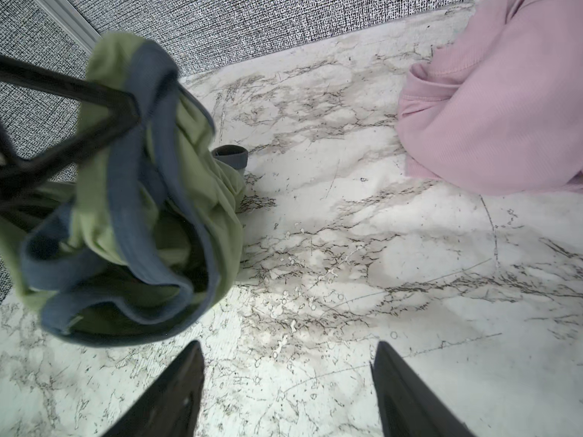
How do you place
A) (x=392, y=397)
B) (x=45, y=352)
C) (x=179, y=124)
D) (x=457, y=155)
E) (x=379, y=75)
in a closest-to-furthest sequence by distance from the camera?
(x=392, y=397) → (x=179, y=124) → (x=457, y=155) → (x=379, y=75) → (x=45, y=352)

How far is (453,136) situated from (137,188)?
0.777 ft

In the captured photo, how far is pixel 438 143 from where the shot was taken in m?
0.22

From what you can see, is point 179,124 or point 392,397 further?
point 179,124

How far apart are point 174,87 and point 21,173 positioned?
0.09 meters

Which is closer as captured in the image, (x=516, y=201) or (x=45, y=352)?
(x=516, y=201)

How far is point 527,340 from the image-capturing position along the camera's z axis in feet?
0.60

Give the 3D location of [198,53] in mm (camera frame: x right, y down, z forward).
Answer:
(-224, -370, 598)

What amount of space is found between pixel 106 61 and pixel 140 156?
0.169 ft

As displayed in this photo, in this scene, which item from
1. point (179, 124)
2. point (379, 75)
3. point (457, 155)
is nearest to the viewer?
point (179, 124)

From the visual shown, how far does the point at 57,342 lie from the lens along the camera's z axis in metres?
0.38

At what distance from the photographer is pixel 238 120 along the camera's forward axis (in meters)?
0.44

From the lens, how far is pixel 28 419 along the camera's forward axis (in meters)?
0.34

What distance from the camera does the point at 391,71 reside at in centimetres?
34.8

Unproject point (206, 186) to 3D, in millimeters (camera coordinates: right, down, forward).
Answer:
(-60, -21, 180)

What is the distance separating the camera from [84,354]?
35.0 centimetres

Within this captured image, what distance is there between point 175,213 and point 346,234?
17.1cm

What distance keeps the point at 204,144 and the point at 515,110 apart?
0.754 feet

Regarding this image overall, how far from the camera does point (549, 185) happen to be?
0.600 feet

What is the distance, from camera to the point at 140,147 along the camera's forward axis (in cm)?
14.7

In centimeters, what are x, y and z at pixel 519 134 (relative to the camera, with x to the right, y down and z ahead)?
(16.5, -5.7, 18.3)

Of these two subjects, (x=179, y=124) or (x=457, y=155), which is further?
(x=457, y=155)

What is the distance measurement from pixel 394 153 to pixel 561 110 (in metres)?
0.14
